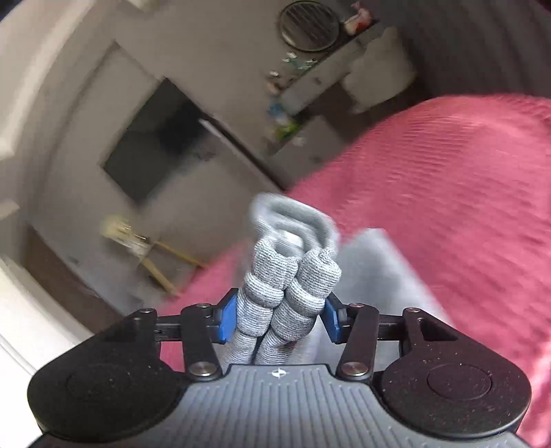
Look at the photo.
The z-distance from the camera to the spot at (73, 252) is 2178 mm.
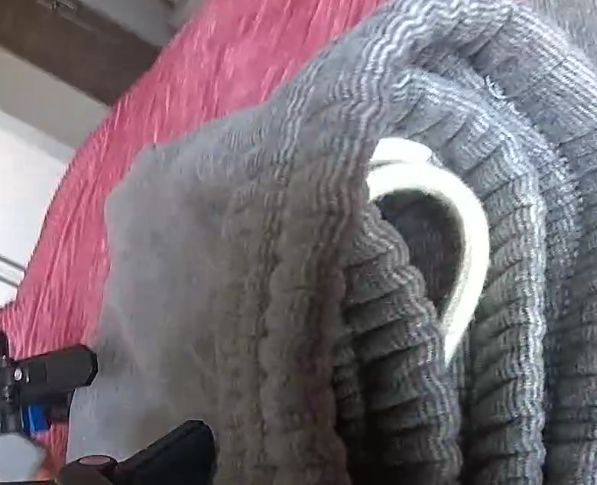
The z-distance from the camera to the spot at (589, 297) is 87 mm.
